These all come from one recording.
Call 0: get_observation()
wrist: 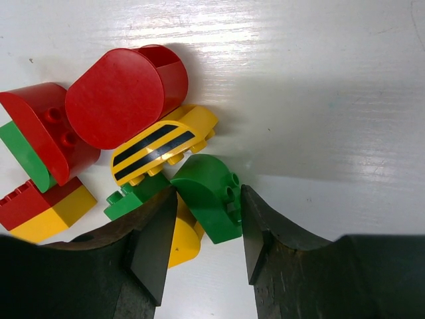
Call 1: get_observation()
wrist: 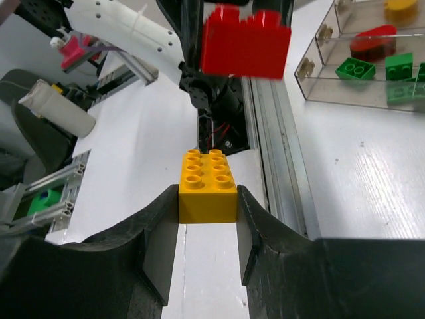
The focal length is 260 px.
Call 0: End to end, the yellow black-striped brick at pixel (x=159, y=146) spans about 68 millimetres.
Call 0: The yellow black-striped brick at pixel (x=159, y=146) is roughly 23 millimetres across.
